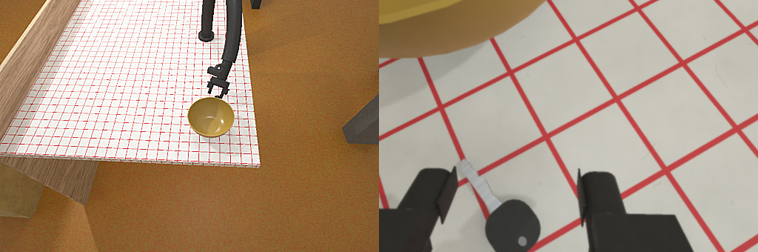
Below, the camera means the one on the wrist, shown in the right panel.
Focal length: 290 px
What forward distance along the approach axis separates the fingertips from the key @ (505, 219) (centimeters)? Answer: 0.7
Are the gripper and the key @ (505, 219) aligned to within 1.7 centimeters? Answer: Nope.
